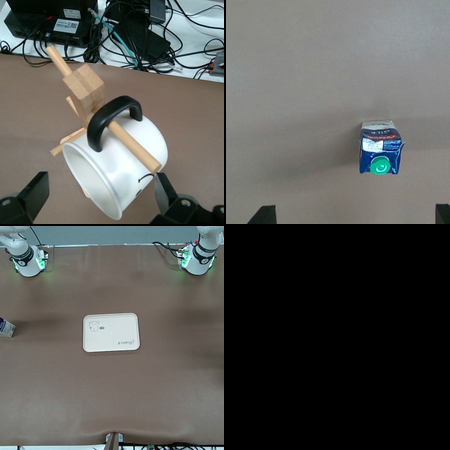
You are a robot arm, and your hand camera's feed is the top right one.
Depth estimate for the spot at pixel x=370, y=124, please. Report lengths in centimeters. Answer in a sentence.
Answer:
Relative to the camera, the spot at pixel x=370, y=124 sits at a depth of 60.1 cm.
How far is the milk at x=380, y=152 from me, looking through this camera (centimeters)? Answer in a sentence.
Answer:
Relative to the camera, the milk at x=380, y=152 sits at a depth of 44.8 cm.
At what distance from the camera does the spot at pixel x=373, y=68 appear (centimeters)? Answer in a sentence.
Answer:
Seen from the camera, the spot at pixel x=373, y=68 lies at a depth of 62.4 cm.
